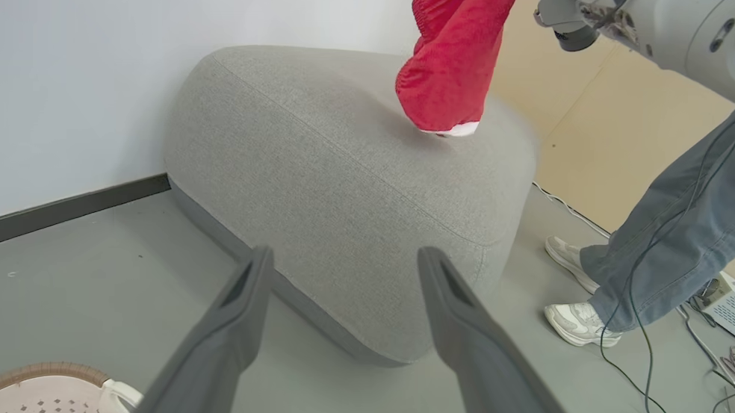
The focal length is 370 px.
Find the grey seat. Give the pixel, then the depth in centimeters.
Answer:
[338,157], 47.4 centimeters

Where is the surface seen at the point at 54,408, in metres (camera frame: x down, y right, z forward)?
(0.188, -0.290, 0.314)

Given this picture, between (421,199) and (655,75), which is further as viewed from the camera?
(655,75)

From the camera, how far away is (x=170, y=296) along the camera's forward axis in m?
0.57

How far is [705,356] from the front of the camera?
4.101 feet

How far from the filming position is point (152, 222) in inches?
26.18

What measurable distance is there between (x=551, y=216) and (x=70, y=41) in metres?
1.74

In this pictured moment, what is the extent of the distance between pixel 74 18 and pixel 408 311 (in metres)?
0.55

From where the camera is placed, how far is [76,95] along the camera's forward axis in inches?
18.59

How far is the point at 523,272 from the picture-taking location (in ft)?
3.77

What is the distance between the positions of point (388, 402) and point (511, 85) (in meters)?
1.69

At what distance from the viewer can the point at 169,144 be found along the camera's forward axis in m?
0.59

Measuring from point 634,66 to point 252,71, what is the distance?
68.63 inches

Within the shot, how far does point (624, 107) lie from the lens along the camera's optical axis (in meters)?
1.65

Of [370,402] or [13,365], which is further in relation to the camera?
[370,402]

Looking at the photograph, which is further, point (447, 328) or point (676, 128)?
point (676, 128)

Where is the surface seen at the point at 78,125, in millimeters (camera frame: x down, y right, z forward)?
(-116, -416, 502)

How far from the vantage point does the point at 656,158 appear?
5.396 ft
